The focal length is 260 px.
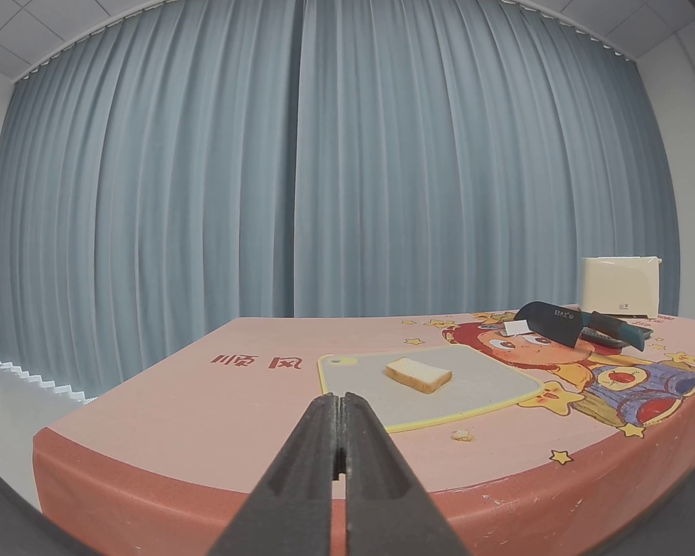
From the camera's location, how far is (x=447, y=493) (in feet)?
0.456

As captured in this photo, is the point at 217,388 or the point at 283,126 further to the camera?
the point at 283,126

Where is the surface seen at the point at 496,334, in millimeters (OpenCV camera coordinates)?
(308, 118, 497)

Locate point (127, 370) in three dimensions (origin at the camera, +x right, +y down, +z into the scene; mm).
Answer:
(-1287, 564, 1188)

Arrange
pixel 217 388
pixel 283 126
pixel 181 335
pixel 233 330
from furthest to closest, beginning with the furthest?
pixel 181 335 → pixel 283 126 → pixel 233 330 → pixel 217 388

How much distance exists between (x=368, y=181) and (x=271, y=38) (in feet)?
3.424

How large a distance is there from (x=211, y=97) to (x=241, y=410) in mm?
1512

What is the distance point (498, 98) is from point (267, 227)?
1.469 metres

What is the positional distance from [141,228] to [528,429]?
1.629m

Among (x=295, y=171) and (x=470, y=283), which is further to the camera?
(x=470, y=283)

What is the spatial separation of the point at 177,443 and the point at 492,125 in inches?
66.08

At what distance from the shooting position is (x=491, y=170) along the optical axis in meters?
1.191

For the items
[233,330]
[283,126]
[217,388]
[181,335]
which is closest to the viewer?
[217,388]

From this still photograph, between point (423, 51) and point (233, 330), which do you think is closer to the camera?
point (233, 330)

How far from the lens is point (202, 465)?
158 mm

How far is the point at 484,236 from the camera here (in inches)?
47.94

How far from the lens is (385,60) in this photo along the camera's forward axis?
3.747ft

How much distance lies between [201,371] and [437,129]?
1.397 meters

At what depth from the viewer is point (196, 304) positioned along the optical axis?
3.883ft

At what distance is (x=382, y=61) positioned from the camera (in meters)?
1.142

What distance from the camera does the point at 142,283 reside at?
116.2 centimetres

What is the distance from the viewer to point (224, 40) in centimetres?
106.4

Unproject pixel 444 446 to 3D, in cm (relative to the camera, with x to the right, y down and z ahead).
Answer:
(8.1, 13.9, 18.9)
